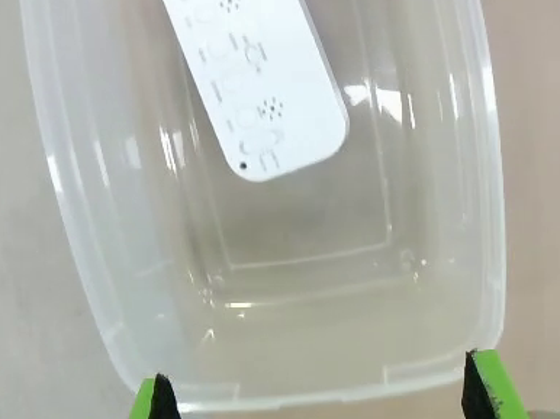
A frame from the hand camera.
Prompt: Please report the distance between the lens and the spot at pixel x=456, y=152. In inches, please.
Response: 12.8

Prompt: From where the camera sits, does the spot at pixel x=348, y=241 lie nearer than the spot at pixel x=498, y=200? True or false?
Response: false

Prompt: Would the spot at pixel x=341, y=41 be more than 6 in from the camera in this shot? True or false?
Response: true

Prompt: what is distance of the spot at pixel x=531, y=26 to the camera
In inches, please.
Response: 11.8

